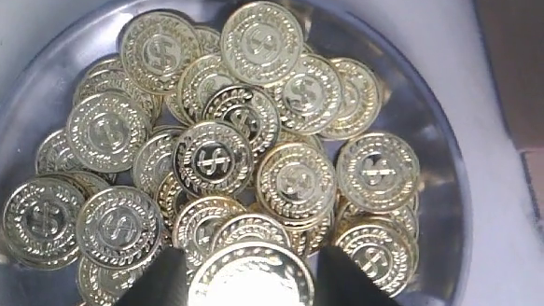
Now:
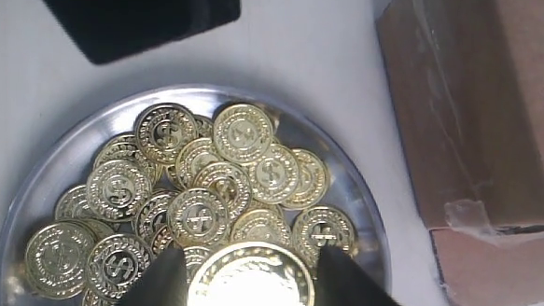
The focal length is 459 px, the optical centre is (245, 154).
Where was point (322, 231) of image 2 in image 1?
[376, 165]
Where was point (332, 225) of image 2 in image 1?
[389, 156]
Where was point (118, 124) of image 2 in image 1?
[96, 45]
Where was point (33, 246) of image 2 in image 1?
[10, 209]
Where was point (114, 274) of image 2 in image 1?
[113, 237]
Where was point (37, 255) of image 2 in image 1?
[17, 219]
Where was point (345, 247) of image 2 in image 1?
[408, 184]
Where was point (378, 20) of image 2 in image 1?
out of view
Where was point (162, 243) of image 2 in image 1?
[170, 194]
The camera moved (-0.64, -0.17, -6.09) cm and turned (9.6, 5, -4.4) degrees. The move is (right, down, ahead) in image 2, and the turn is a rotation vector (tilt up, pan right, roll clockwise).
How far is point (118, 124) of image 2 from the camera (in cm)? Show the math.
Same point in image 1: (96, 45)
Lens distortion: small
Corrected for the turn = (96, 45) rotated by (-9.6, -5, 4.4) degrees = (61, 109)
Parallax in x = 61 - 118 = -57 px
Pixels from centre = 61 - 245 = -184 px
Depth = (focal length * move right - pixels from centre * move ahead) / parallax = (459 * (-0.64) - (-184) * (-6.09)) / (-57) = (-293.76 - 1120.56) / (-57) = -1414.32 / (-57) = 24.8 cm
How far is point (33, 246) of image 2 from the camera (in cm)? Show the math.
Same point in image 1: (10, 209)
Lens distortion: small
Corrected for the turn = (10, 209) rotated by (-9.6, -5, 4.4) degrees = (-59, 273)
Parallax in x = -59 - 33 = -92 px
Pixels from centre = -59 - 245 = -304 px
Depth = (focal length * move right - pixels from centre * move ahead) / parallax = (459 * (-0.64) - (-304) * (-6.09)) / (-92) = (-293.76 - 1851.36) / (-92) = -2145.12 / (-92) = 23.3 cm
